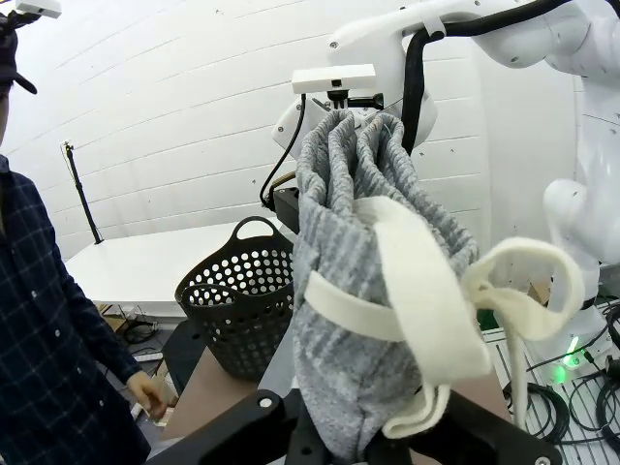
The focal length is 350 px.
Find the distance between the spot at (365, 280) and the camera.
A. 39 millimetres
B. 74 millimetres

B

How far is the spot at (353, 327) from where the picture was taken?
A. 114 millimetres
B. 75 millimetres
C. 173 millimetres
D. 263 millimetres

B

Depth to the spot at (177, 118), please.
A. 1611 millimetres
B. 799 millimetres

A

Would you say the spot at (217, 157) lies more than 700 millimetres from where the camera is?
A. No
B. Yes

B

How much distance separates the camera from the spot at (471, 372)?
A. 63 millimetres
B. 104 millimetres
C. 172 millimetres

A

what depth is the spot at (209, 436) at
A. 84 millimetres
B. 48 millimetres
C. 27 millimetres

A

